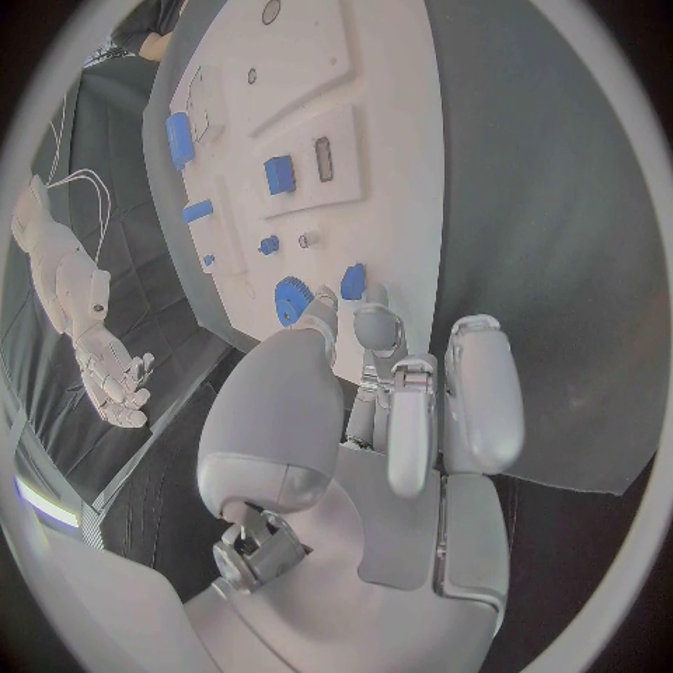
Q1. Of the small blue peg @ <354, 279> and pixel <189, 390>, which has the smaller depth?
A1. The small blue peg @ <354, 279> is closer.

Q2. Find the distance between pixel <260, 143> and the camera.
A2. It's 5.0 inches away.

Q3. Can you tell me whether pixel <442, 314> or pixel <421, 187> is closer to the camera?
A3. Pretty sure it's pixel <421, 187>.

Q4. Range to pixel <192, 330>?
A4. Close to 43.2 inches.

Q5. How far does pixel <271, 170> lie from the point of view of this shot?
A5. Somewhere near 4.4 inches.

